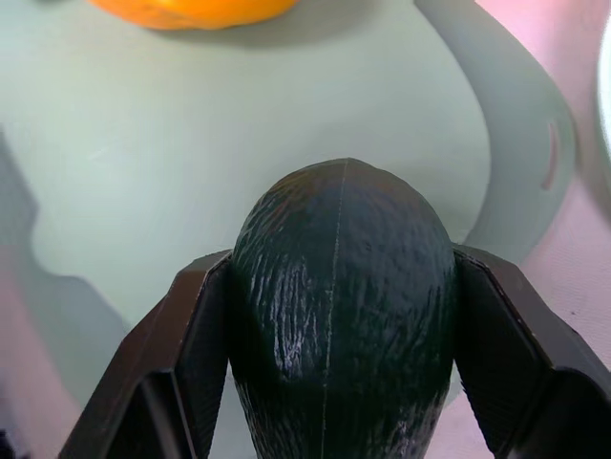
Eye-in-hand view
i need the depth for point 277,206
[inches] 3.1 inches.
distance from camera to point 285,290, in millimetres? 68 millimetres.
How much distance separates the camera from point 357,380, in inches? 2.5 inches.
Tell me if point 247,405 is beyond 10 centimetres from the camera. No.
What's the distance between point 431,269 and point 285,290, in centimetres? 2.9 centimetres.
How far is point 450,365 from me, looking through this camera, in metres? 0.075 metres.
